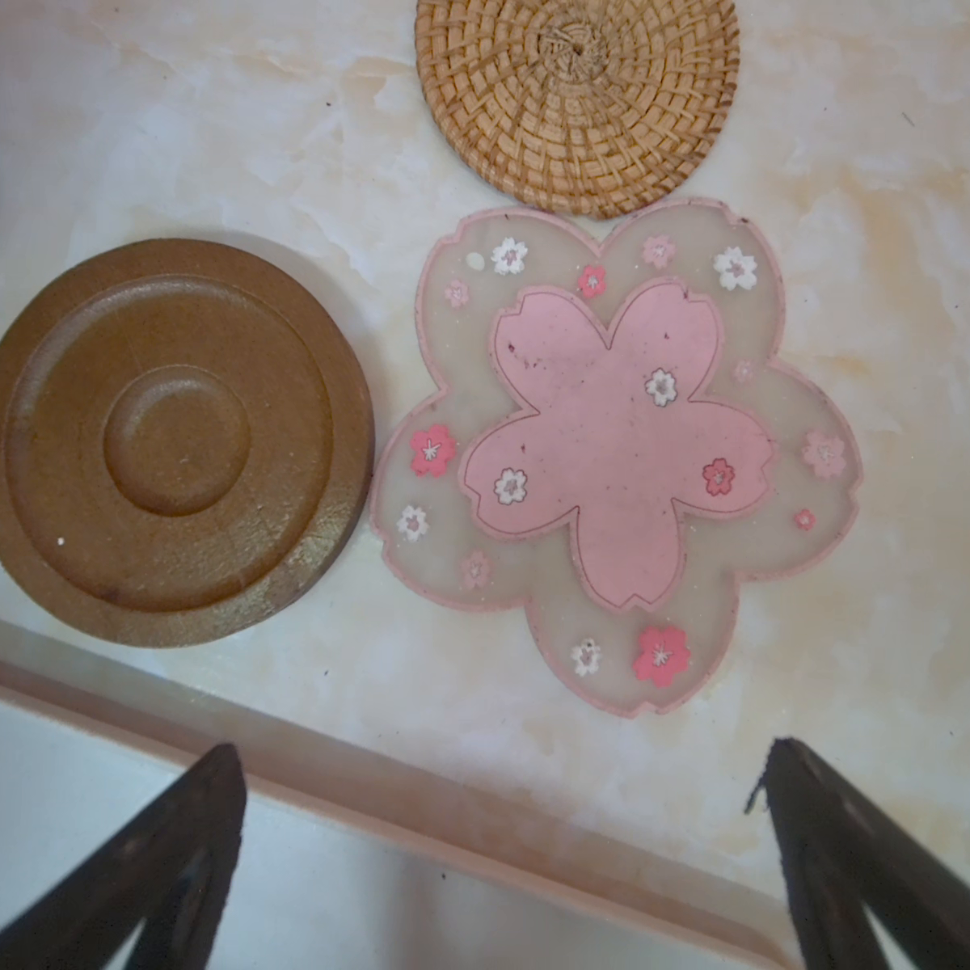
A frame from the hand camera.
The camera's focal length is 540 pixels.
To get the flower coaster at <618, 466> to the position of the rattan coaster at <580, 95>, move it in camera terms 0.4 inches left, 4.5 inches up and 0.3 inches forward.
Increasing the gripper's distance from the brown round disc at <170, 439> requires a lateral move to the right.
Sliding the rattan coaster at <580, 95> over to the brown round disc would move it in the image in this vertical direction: down.
